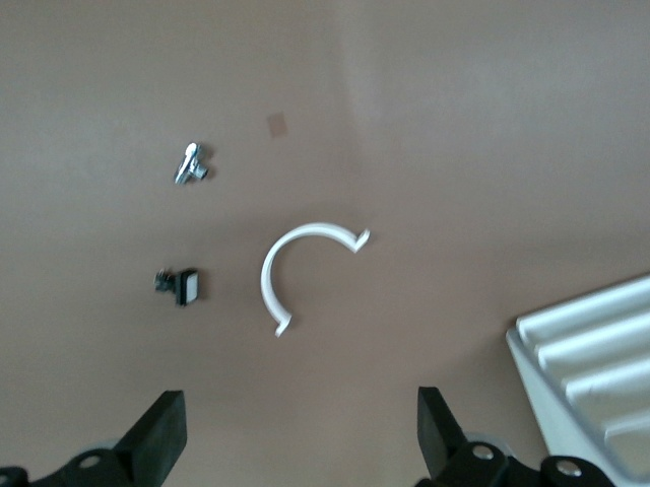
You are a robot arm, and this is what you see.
Query: What's the distance to pixel (3, 213) from the camera position?
Result: 595 millimetres
Query: Which lies at the greater depth: pixel (331, 384) or pixel (515, 217)?
Result: Pixel (331, 384)
Query: Estimate depth: pixel (128, 170).
Result: 562 millimetres
Query: Report the depth value at pixel (153, 274).
Result: 596 millimetres
